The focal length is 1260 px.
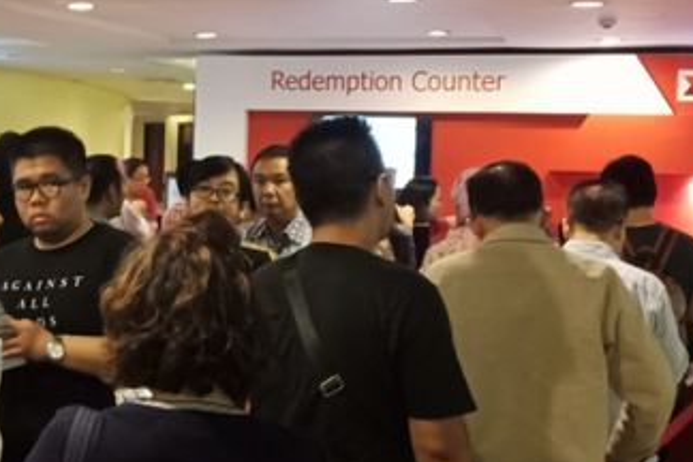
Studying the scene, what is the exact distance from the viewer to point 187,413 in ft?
5.28

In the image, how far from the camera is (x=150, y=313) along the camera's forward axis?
5.49ft

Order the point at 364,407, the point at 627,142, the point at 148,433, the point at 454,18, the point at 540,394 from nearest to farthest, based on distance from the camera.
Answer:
the point at 148,433 → the point at 364,407 → the point at 540,394 → the point at 454,18 → the point at 627,142

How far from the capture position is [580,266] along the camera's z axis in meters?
2.88

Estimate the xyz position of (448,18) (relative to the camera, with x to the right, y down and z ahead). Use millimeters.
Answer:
(656, -1402, 8527)

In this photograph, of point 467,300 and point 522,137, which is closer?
point 467,300

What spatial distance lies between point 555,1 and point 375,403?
18.6 ft

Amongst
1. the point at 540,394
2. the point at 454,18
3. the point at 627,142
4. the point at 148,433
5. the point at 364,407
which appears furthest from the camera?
the point at 627,142

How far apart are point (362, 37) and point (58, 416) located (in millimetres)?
8457

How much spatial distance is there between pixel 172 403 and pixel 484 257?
134 cm

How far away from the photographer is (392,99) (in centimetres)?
1065

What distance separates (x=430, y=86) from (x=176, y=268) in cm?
903

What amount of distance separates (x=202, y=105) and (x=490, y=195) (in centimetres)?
845

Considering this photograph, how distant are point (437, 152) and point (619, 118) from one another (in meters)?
1.42

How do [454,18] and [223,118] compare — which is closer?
[454,18]

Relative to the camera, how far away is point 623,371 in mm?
2917

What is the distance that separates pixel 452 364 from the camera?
232cm

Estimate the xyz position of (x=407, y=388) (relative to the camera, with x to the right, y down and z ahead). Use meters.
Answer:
(0.11, 0.28, 2.30)

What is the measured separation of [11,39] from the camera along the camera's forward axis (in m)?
10.9

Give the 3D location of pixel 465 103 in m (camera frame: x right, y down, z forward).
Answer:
(0.95, -1.03, 10.50)

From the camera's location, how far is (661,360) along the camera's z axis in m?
2.95

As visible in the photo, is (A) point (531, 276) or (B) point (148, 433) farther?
(A) point (531, 276)

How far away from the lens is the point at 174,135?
22052mm
